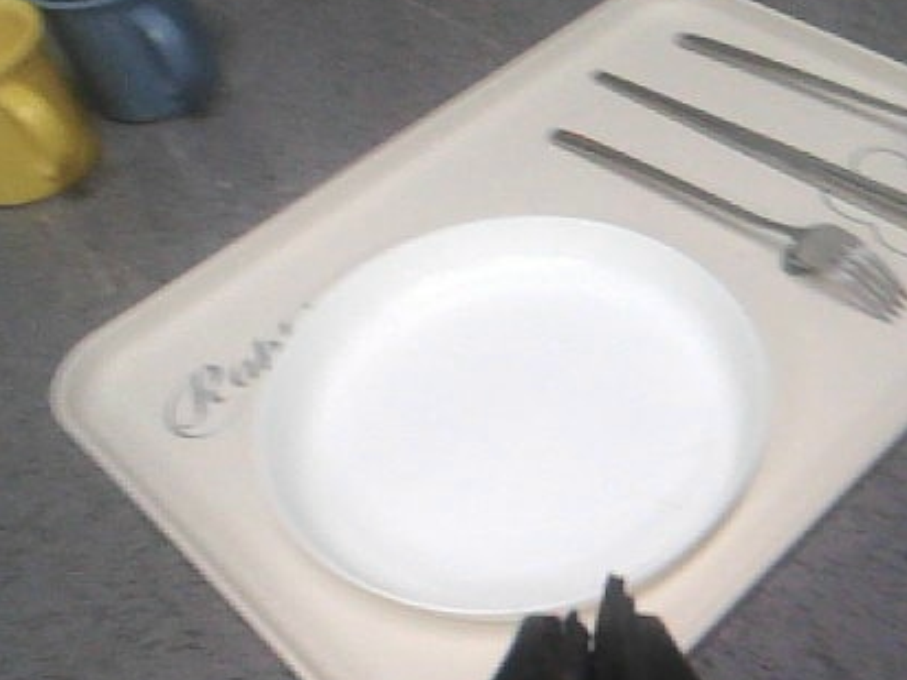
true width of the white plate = 18.1 centimetres
